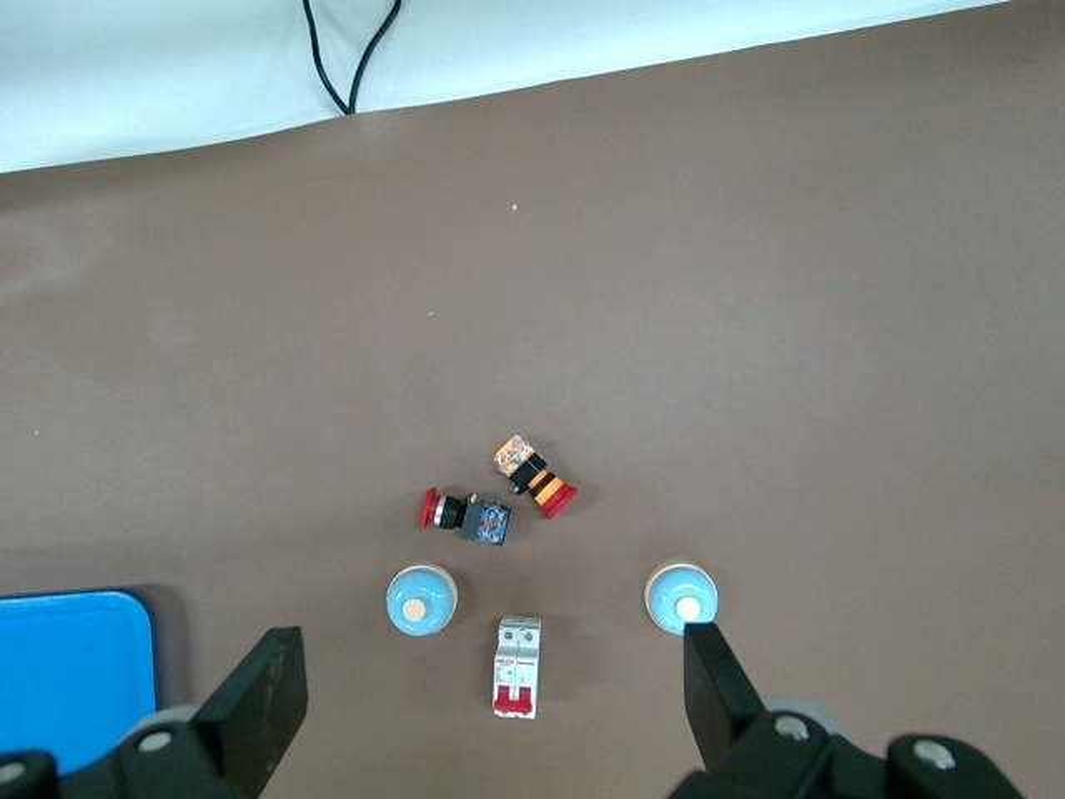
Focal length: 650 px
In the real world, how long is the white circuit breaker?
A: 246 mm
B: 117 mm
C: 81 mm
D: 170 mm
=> C: 81 mm
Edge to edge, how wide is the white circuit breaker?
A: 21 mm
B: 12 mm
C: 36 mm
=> C: 36 mm
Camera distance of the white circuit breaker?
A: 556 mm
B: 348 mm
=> A: 556 mm
